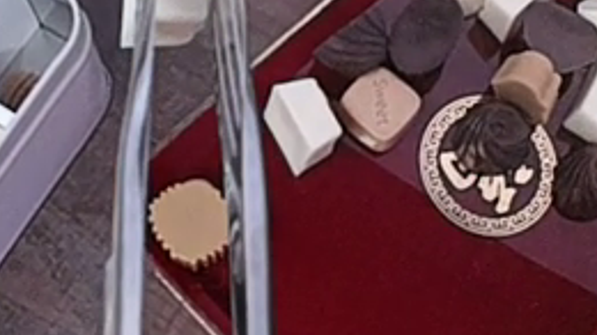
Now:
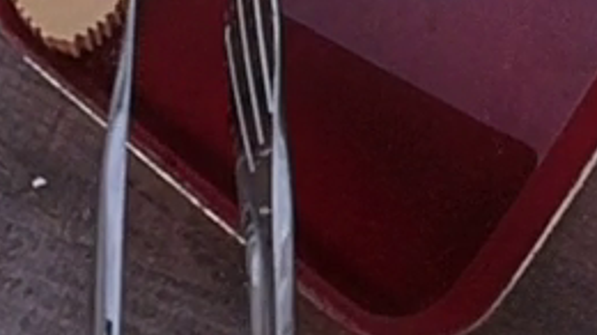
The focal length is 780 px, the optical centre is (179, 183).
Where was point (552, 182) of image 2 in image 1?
out of view
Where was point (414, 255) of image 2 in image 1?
out of view
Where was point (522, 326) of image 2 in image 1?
out of view
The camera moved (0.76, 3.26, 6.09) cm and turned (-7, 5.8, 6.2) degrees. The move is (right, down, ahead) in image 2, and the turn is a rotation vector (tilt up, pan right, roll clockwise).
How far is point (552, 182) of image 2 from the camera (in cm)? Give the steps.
Match in image 1: out of view, so can't triangulate
Depth by eye ≈ 20.6 cm
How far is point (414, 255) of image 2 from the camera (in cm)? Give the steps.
Match in image 1: out of view, so can't triangulate
Depth by eye ≈ 20.8 cm
